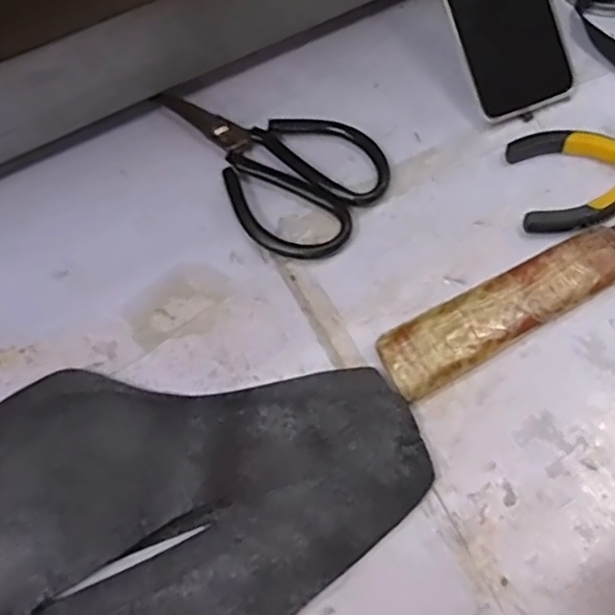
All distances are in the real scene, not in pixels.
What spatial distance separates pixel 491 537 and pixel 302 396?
0.124 meters

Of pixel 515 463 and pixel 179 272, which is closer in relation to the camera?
pixel 515 463

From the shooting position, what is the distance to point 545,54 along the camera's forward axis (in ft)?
1.316

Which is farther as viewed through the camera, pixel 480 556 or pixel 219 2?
pixel 219 2

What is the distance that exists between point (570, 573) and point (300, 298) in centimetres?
20.8

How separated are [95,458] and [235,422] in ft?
0.241

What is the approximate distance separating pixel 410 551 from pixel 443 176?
0.736 feet

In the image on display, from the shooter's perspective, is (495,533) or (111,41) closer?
(495,533)

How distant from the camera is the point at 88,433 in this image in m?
0.381

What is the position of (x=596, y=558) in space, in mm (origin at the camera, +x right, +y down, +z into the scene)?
(147, 127, 321)

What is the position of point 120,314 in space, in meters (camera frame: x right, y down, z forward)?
(-0.107, 0.001, 0.418)

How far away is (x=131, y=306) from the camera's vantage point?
41.8 centimetres

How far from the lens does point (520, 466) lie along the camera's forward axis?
0.343 m

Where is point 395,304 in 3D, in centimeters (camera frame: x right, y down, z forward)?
(5.5, -0.2, 38.7)

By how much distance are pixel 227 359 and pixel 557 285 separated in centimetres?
19.7

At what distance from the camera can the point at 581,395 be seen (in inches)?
13.73

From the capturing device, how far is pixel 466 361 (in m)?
0.353

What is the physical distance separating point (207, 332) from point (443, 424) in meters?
0.148

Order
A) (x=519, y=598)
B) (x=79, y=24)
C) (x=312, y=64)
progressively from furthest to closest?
(x=312, y=64) → (x=79, y=24) → (x=519, y=598)

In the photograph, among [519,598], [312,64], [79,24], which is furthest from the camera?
[312,64]

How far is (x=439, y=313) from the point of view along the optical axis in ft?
1.190

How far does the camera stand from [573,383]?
35.2 cm

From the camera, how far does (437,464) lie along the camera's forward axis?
0.351m
